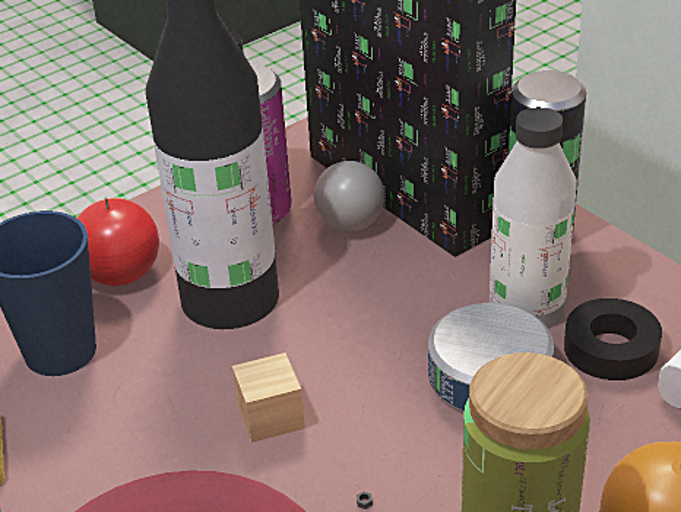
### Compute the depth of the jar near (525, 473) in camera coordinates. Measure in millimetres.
643

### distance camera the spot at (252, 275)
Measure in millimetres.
906

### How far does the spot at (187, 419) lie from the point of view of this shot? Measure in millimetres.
855

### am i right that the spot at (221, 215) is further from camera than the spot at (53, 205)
no

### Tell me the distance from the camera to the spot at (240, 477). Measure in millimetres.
780

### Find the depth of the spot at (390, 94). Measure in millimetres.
960

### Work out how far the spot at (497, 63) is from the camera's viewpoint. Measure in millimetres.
903

